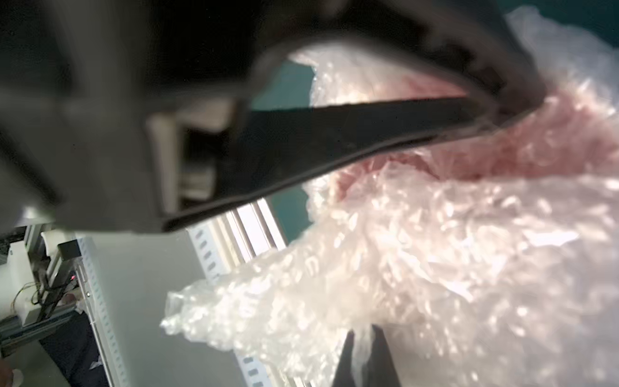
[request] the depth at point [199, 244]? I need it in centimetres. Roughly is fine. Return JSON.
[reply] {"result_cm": 35}
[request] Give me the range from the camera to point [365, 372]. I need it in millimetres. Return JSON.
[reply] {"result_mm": 76}
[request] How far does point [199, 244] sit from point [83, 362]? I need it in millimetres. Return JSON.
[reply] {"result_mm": 617}
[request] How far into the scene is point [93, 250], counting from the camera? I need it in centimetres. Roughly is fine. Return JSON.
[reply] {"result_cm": 58}
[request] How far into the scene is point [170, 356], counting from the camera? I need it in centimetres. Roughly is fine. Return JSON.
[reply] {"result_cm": 44}
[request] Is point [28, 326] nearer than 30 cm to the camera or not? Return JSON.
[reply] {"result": false}
